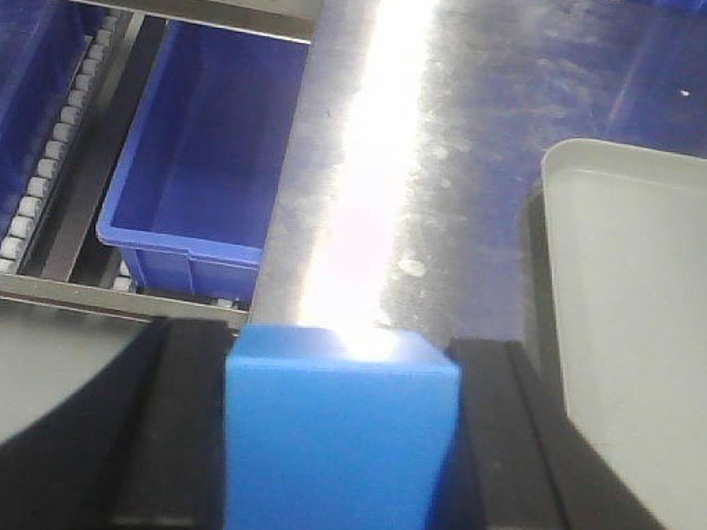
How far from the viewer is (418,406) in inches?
3.85

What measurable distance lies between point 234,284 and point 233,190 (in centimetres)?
19.1

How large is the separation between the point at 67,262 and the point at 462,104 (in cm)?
76.5

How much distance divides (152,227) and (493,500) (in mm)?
963

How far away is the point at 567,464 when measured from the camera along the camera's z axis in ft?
0.29

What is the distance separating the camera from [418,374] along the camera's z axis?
9.7cm

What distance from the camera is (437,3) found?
48.3 centimetres

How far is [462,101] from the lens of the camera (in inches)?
16.75

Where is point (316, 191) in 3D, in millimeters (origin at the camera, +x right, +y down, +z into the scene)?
(-20, -40, 366)

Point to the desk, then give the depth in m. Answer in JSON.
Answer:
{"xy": [450, 112], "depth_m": 0.417}

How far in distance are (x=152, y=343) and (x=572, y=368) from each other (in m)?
0.25

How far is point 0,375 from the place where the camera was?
111.4 centimetres

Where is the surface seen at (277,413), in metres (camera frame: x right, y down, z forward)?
(-0.010, 0.020, 0.095)

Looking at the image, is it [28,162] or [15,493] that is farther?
[28,162]

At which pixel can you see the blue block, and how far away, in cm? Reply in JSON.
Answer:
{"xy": [341, 415], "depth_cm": 9.6}

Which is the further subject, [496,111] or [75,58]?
[75,58]

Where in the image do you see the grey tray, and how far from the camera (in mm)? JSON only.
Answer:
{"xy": [670, 292], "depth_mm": 352}

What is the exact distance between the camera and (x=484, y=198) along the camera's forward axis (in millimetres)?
380

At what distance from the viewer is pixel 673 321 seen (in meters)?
0.34

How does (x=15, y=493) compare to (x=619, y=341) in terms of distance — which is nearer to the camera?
(x=15, y=493)
